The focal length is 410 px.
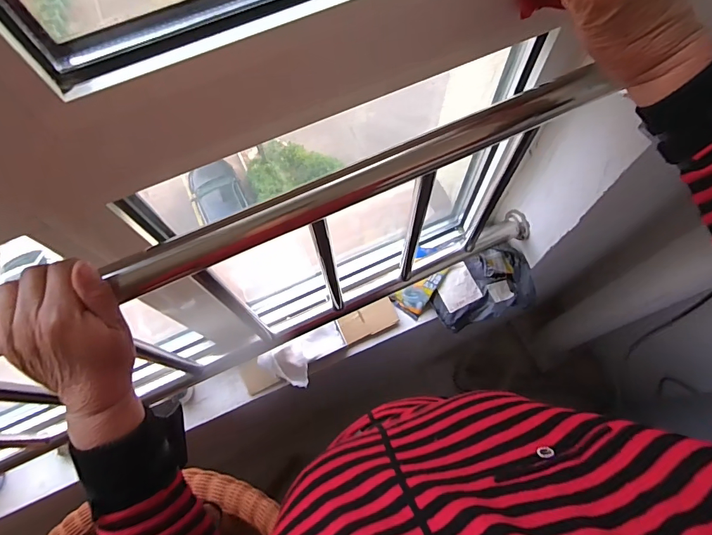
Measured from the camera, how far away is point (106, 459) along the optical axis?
14.43 inches

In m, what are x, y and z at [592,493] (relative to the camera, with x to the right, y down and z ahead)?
(0.149, 0.143, 0.258)

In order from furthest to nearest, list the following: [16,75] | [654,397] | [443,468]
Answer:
[654,397]
[443,468]
[16,75]

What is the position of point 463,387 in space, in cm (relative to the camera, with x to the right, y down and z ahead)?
(38.9, 43.5, 148.0)

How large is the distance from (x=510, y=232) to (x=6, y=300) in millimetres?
736

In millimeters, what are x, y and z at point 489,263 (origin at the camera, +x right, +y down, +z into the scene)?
(273, -8, 832)

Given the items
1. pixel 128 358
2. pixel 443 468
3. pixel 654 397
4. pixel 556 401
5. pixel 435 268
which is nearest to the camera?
pixel 443 468

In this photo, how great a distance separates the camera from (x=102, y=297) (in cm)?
33.8

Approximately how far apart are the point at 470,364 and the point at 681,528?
126.2 centimetres

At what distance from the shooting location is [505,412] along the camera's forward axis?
0.336 meters

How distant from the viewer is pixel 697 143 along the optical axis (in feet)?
1.026

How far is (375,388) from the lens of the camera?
1.545 meters

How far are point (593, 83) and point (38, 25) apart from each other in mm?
476

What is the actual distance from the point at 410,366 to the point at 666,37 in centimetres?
133.2

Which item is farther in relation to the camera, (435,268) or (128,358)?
(435,268)

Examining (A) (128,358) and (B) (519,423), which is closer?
(B) (519,423)

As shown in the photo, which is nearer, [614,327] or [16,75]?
[16,75]

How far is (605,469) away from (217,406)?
73.6 cm

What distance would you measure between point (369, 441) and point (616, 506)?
187 millimetres

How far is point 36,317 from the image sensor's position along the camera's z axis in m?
0.321

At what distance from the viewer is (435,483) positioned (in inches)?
11.56

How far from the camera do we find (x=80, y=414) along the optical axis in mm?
343

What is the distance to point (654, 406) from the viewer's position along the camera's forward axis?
52.18 inches
